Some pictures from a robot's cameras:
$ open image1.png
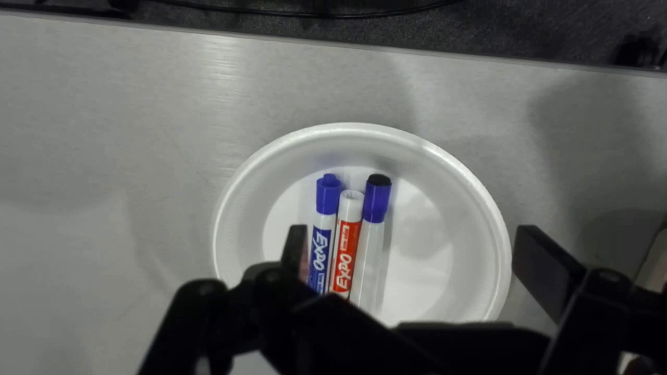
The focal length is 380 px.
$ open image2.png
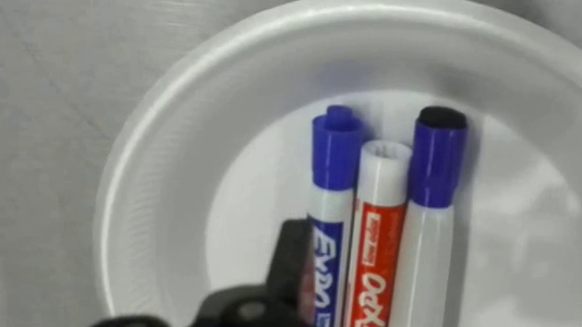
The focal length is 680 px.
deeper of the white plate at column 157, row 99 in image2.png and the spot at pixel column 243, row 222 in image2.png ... spot at pixel column 243, row 222 in image2.png
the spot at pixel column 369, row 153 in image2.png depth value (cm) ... 23.1
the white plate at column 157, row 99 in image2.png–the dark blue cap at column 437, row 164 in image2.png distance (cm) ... 9.7
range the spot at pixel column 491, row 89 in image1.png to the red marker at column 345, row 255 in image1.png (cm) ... 15.3
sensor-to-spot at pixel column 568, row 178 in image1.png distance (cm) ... 26.2
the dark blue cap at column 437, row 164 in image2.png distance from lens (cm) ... 22.2
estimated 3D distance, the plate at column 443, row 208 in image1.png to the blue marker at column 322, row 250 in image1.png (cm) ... 9.5
